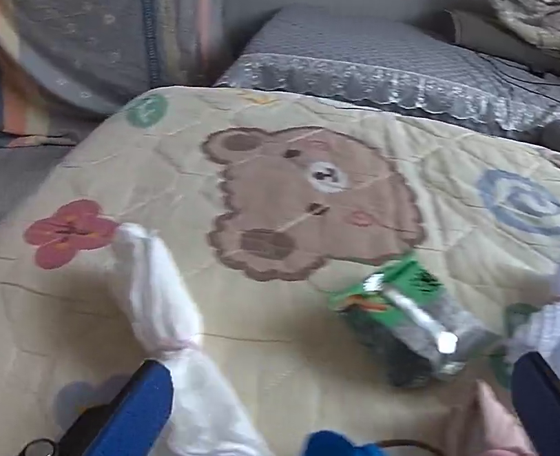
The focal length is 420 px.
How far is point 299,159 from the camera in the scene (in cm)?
41.0

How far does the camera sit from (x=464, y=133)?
1.632 feet

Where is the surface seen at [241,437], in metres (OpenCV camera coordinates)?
(-0.018, 0.084, 0.156)

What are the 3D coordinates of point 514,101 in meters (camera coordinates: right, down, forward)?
(0.689, -0.389, 1.091)

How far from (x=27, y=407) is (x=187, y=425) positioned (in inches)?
4.81

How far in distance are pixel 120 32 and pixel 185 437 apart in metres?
1.688

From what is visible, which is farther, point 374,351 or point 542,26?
point 542,26

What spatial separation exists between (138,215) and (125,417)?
0.266m

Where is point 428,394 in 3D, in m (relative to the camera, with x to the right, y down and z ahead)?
(0.084, 0.096, 0.220)

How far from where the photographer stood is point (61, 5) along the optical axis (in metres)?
1.393

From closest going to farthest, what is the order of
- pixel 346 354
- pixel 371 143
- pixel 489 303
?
pixel 346 354
pixel 489 303
pixel 371 143

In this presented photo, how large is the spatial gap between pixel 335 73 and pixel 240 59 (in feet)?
0.895

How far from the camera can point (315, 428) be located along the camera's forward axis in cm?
20.4

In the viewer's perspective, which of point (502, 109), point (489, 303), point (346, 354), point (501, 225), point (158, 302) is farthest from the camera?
point (502, 109)

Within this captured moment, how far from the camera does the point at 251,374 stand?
0.229 meters

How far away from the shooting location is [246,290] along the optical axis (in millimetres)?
276

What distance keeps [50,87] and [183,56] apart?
24.45 inches

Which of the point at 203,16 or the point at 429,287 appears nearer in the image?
the point at 429,287

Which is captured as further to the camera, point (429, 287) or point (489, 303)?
point (489, 303)

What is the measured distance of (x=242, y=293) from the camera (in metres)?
0.274

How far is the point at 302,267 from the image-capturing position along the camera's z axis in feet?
0.970

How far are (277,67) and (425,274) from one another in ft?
3.174

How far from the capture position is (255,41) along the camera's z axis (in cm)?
123.9
